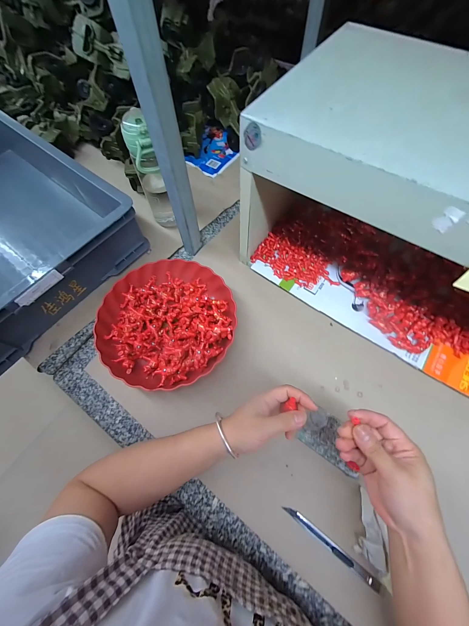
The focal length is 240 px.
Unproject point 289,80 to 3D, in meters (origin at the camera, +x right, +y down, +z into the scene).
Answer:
(0.069, -0.291, 0.305)

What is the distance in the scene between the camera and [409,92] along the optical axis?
1.001 ft

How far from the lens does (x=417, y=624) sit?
240 mm

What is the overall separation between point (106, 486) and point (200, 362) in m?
0.201

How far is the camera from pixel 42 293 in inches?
15.96

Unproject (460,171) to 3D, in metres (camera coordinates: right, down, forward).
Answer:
(0.222, -0.138, 0.239)

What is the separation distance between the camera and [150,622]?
0.607ft

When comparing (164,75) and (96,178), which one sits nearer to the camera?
(164,75)

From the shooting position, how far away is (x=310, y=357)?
452mm

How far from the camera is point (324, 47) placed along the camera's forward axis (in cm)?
34.6

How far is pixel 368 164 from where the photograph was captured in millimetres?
243

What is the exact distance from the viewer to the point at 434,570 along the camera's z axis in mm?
229

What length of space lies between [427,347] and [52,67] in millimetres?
1101

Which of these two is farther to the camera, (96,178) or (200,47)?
(200,47)

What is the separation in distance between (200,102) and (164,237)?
16.74 inches

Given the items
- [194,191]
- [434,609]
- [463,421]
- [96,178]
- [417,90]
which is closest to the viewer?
[434,609]

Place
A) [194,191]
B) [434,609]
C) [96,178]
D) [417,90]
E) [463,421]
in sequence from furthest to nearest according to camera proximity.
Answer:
[194,191], [96,178], [463,421], [417,90], [434,609]

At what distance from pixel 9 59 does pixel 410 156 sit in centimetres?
124.6

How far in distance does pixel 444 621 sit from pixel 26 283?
0.641 metres

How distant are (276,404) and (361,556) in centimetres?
24.4

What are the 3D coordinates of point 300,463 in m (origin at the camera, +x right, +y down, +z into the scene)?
(0.103, 0.234, 0.379)

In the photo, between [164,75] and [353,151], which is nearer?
[353,151]

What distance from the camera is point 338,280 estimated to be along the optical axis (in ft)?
1.632
